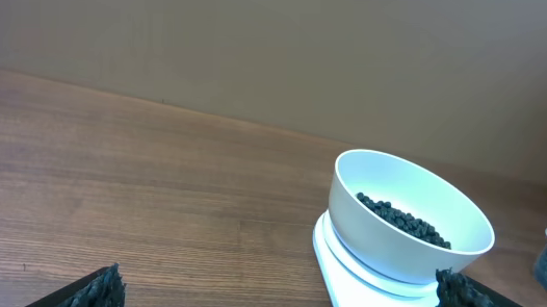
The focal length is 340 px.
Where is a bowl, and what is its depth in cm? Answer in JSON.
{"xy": [373, 173], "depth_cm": 40.9}
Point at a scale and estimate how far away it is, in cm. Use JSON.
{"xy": [383, 306], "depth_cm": 30.6}
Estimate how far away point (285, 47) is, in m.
0.565
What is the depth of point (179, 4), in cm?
50.5
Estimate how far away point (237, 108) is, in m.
0.610
